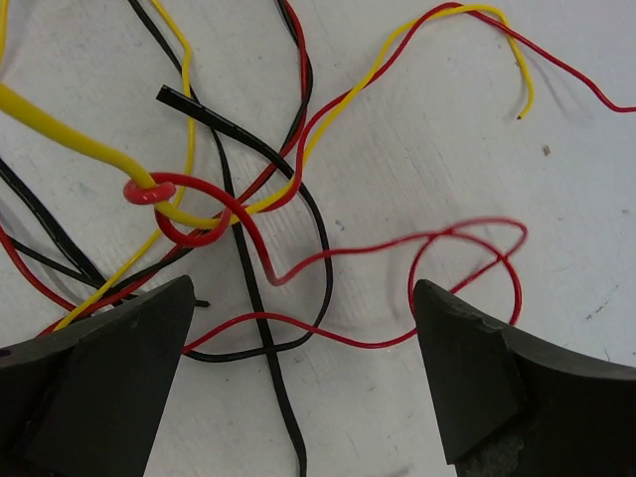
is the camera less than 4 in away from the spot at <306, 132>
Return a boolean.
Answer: False
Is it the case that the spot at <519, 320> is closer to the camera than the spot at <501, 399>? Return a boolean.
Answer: False
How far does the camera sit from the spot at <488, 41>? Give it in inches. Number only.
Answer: 9.0
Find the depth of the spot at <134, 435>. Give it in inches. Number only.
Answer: 4.1
